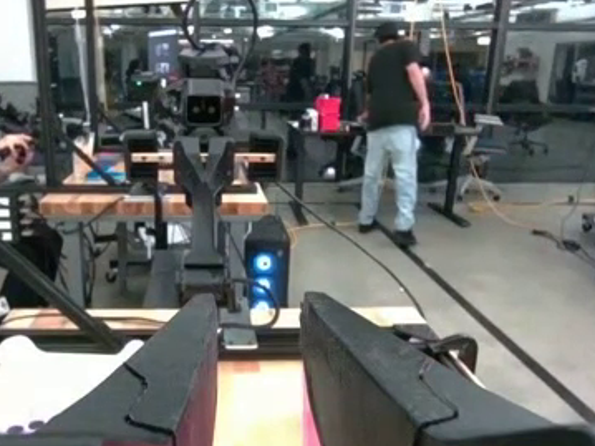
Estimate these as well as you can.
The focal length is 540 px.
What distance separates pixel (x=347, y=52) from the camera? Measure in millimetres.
4603 mm
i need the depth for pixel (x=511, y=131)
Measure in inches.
200.2 in
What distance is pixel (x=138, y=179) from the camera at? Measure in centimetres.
63.0 cm
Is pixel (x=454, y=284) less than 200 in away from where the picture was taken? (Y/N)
Y
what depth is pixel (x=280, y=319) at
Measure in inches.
36.9 in
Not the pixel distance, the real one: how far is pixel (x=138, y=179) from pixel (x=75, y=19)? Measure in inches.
137.4 in
